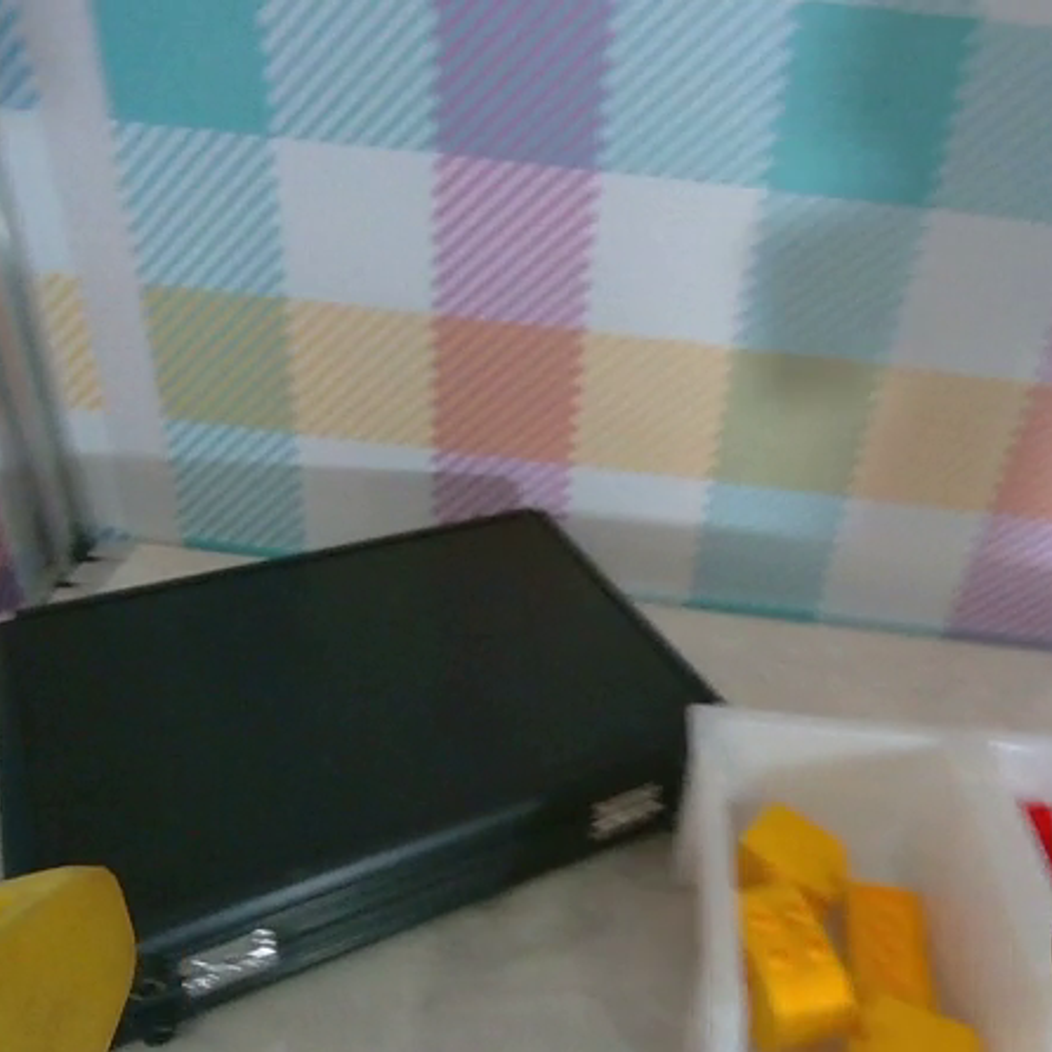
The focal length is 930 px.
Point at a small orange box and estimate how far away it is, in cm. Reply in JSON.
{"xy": [798, 980], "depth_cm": 34.2}
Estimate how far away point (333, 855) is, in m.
0.34
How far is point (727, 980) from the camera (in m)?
0.30
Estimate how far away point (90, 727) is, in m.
0.37
